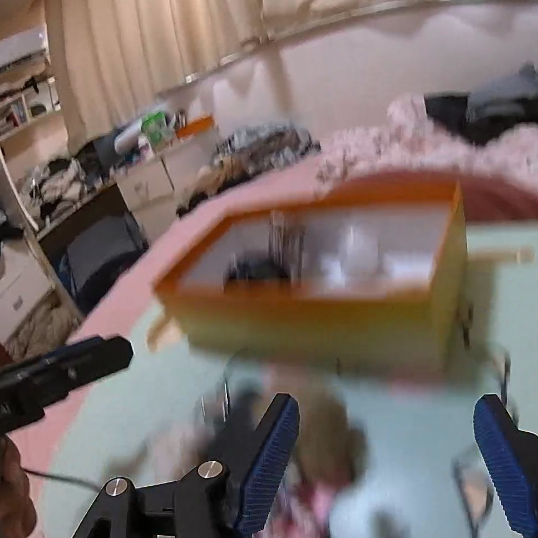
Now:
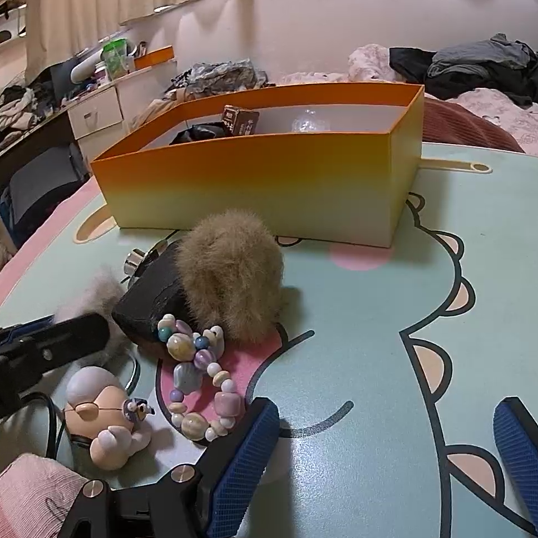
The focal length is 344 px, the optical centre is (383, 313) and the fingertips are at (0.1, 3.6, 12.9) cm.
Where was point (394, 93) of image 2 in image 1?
[435, 199]
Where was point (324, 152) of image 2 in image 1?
[371, 310]
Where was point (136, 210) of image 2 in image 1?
[201, 333]
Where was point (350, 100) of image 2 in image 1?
[393, 209]
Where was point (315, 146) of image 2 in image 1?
[363, 307]
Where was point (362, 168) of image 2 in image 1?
[408, 320]
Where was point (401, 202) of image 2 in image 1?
[450, 324]
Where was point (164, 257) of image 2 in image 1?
[239, 413]
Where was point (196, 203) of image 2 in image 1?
[257, 336]
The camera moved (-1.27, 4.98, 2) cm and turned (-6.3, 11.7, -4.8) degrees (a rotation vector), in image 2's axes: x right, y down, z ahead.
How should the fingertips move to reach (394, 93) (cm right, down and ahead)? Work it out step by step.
In image 1: (435, 199)
Lens distortion: too large to triangulate
Depth ~ 21.9 cm
Right of the camera ~ 0.8 cm
Down from the camera ~ -16.6 cm
From the fingertips = (right, down, depth) - fingertips = (0.8, -16.6, 21.9) - (0.1, 3.6, 12.9) = (0.7, -20.2, 9.0) cm
Is that point where the fingertips would close? no
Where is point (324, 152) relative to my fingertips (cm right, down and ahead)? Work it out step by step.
In image 1: (371, 310)
Lens distortion: too large to triangulate
Depth ~ 14.5 cm
Right of the camera ~ -2.7 cm
Down from the camera ~ -7.5 cm
From the fingertips = (right, down, depth) - fingertips = (-2.7, -7.5, 14.5) - (0.1, 3.6, 12.9) = (-2.8, -11.1, 1.6) cm
Is that point where the fingertips would close? no
